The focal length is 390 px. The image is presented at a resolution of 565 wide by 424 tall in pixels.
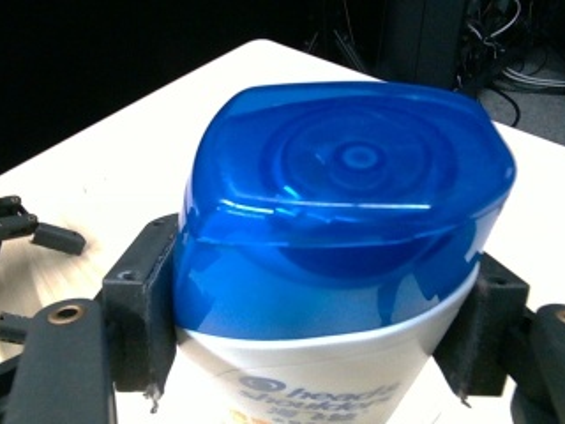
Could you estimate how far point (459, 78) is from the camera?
1.314 metres

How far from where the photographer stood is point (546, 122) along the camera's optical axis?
4.340 ft

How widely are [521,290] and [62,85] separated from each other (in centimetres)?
94.0

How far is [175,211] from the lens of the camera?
1.163ft

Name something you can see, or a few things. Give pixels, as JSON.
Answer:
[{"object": "blue cap", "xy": [343, 193]}]

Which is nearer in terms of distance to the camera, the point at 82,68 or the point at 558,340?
the point at 558,340

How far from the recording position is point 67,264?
1.085 ft

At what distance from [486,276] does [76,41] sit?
3.016ft

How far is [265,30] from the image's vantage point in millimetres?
1101

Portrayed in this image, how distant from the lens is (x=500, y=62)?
1.405 meters

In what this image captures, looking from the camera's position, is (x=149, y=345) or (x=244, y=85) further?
(x=244, y=85)

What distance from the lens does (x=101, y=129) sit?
18.48 inches

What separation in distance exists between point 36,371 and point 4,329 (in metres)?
0.259

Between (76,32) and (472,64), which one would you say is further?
(472,64)

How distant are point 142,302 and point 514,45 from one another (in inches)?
67.02

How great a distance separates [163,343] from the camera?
0.075m

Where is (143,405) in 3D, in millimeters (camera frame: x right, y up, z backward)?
(-90, -125, -242)

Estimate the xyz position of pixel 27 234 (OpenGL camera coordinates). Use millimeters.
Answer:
(-216, -19, -310)
